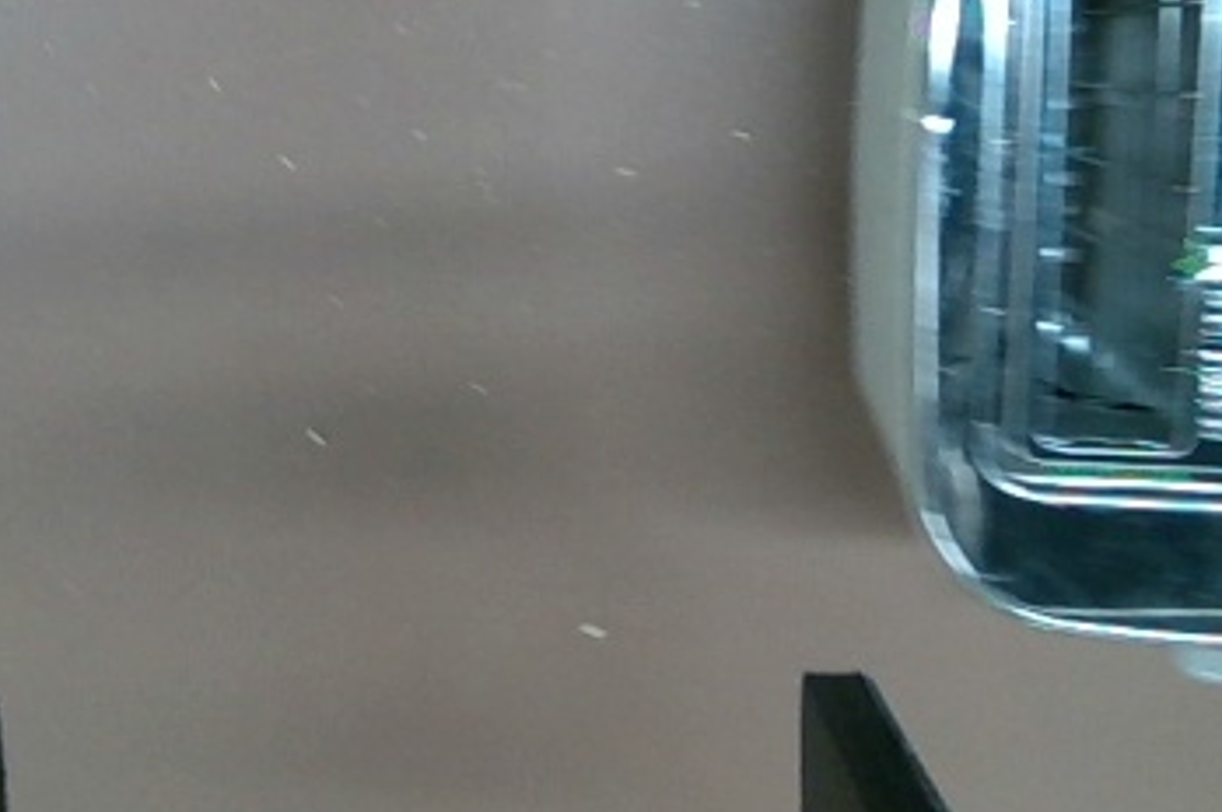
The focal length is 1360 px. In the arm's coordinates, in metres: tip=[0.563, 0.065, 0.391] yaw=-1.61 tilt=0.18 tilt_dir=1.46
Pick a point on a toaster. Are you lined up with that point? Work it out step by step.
Toaster: at (1220, 313)
Spot straight below the gripper: (634, 254)
Gap right in the picture ≈ 0.166 m
Gap up in the picture ≈ 0.011 m (measured in the arm's xy plane; from this camera angle, the point appears below the landing spot)
Picture right, in the arm's axes = (cos(yaw), sin(yaw)) = (cos(-1.61), sin(-1.61)) = (-0.039, -0.999)
Picture up, in the arm's axes = (-sin(yaw), cos(yaw)) = (0.999, -0.039)
Move = gap right · picture right + gap up · picture up = 0.166 · (-0.039, -0.999) + 0.011 · (0.999, -0.039) = (0.005, -0.166) m
New position = tip + move = (0.563, 0.065) + (0.005, -0.166) = (0.568, -0.101) m
Distance to move = √(0.005² + (-0.166)²) = 0.166 m
Lined up (within 0.02 m)? 0.166 ≥ 0.02, so no
